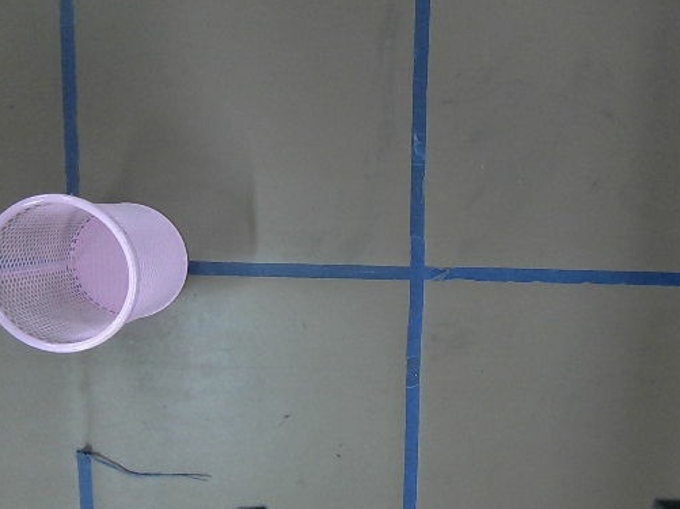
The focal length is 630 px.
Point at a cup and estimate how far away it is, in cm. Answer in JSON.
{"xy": [75, 270], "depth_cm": 44.9}
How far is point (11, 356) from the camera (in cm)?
46.5
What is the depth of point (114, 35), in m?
0.432
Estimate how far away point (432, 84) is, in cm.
43.6
